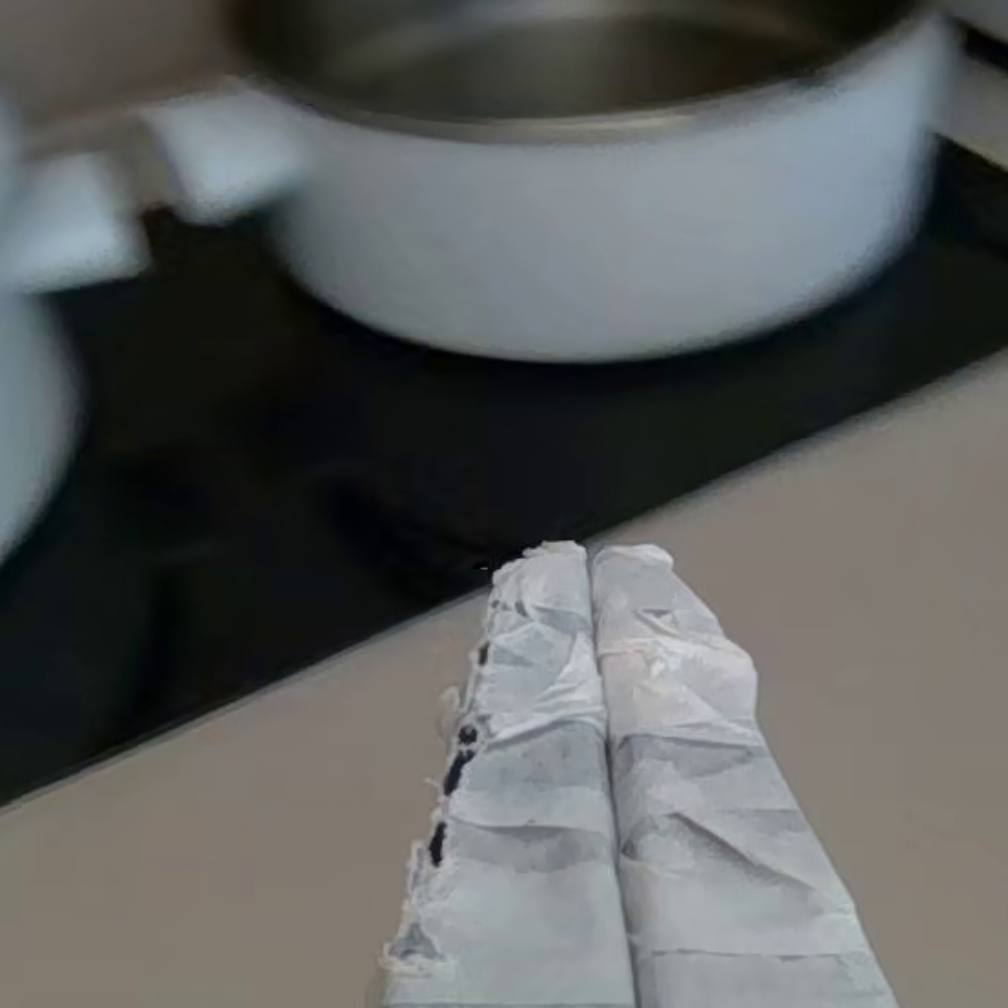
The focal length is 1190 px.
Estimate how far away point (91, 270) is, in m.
0.453
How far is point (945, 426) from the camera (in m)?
0.473
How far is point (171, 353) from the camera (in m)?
0.542
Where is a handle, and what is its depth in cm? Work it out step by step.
Location: (224, 135)
Opposite edges: (170, 170), (294, 127)
Size in pixels = √((294 − 170)² + (170 − 127)²) = 131 px
Real size ≈ 5.3 cm
Depth = focal length × real size ÷ size in pixels = 1190 × 5.3 ÷ 131 = 48.1 cm
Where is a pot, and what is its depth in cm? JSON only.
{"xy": [581, 171], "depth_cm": 43.3}
